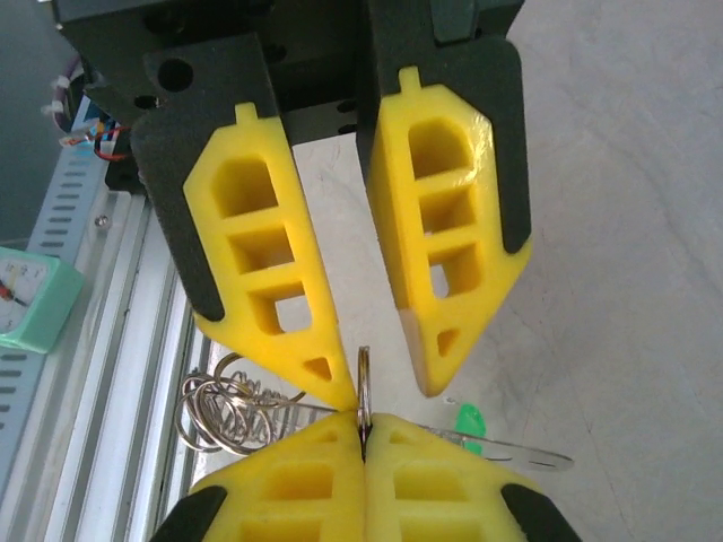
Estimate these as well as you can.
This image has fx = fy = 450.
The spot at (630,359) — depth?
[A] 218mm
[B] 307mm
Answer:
B
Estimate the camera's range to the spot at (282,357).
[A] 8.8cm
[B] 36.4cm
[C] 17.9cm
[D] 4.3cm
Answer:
A
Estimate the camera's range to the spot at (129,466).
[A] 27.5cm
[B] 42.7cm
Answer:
A
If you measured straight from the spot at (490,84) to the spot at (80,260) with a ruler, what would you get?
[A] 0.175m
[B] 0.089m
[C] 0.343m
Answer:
C
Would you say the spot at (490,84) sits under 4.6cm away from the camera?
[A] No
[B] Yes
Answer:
A
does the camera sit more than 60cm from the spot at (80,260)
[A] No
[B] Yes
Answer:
A
